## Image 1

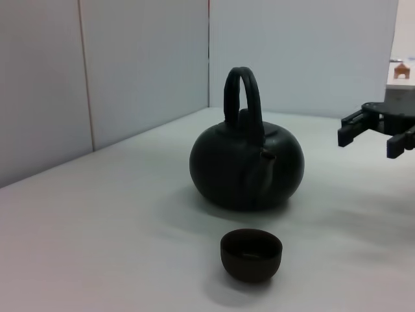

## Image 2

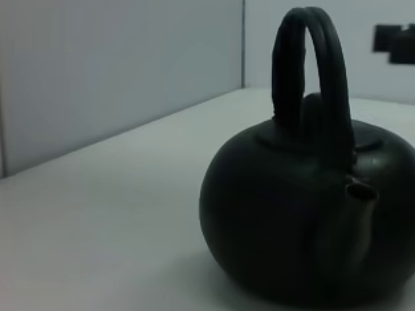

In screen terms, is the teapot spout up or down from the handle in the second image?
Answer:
Down
